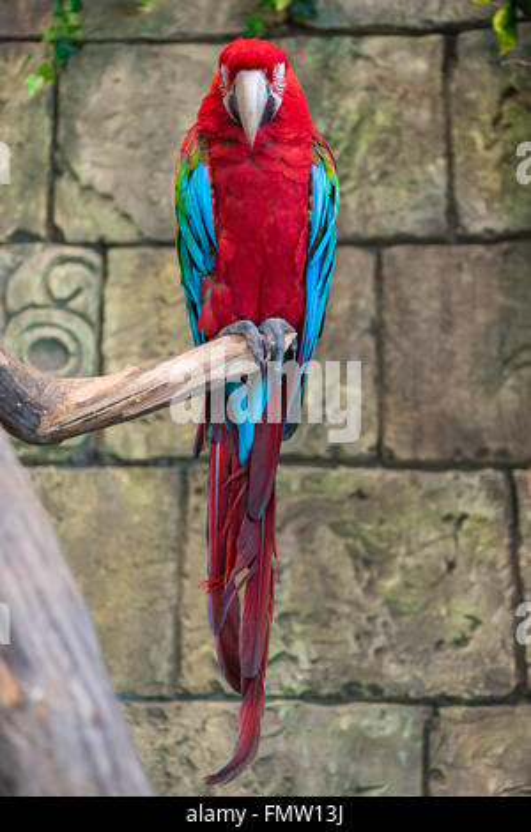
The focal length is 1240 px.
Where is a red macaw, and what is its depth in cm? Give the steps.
Location: (257, 300)
Endpoints: (230, 778), (257, 45)
Size in pixels = √((257 - 230)² + (778 - 45)²) = 733 px
Actual size ≈ 85.0 cm
Distance = focal length × actual size / size in pixels = 1240 × 85.0 / 733 = 143.8 cm
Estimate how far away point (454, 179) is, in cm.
186.5
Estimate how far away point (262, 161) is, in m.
1.43
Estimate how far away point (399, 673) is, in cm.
179.6
